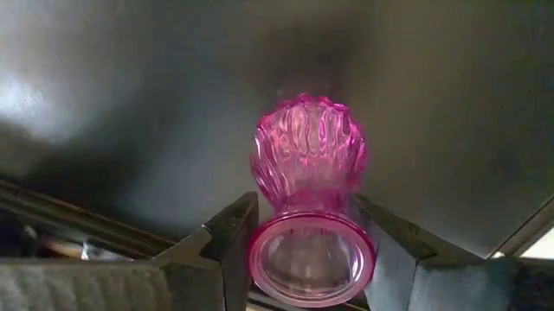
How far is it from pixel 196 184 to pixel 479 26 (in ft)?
0.640

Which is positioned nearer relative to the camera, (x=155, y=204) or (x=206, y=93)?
(x=206, y=93)

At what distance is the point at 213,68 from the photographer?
0.163m

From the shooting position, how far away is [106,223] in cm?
21.0

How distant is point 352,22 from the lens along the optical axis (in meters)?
0.151

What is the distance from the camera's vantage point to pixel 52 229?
199 millimetres

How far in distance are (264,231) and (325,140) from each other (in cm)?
4.3

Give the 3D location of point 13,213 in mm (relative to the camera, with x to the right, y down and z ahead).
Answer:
(-184, 39, 192)

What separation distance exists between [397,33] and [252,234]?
0.451 feet

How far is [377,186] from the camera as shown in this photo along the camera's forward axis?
0.196 metres

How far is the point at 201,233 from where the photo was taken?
0.070 metres

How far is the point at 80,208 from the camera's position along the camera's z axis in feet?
0.680

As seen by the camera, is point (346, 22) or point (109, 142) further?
point (109, 142)

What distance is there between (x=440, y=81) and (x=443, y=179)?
0.069 m

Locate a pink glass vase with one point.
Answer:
(309, 199)

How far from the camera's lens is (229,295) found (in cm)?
6.3

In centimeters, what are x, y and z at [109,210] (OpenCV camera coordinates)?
(-12.7, 3.9, 20.8)

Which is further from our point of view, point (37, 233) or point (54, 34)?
point (37, 233)
